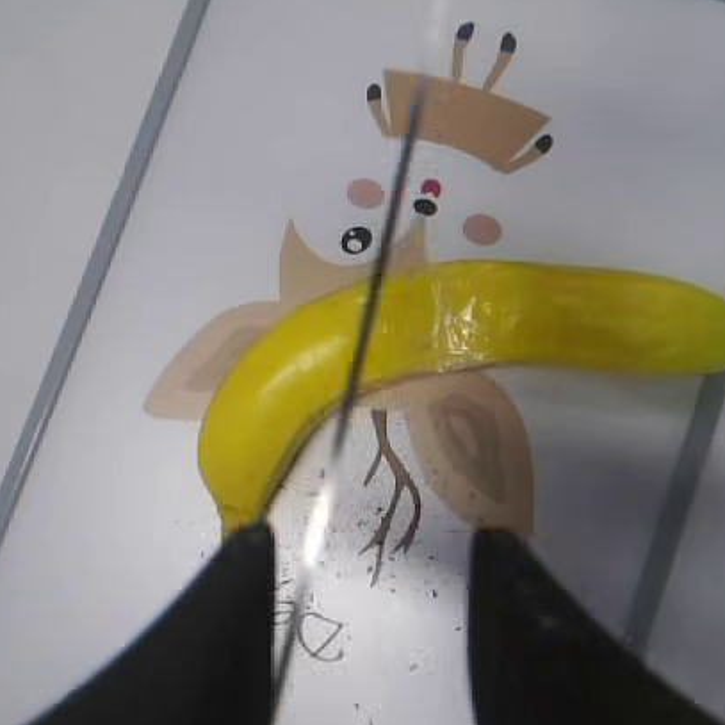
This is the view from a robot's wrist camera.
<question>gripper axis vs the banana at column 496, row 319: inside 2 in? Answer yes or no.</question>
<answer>Yes</answer>
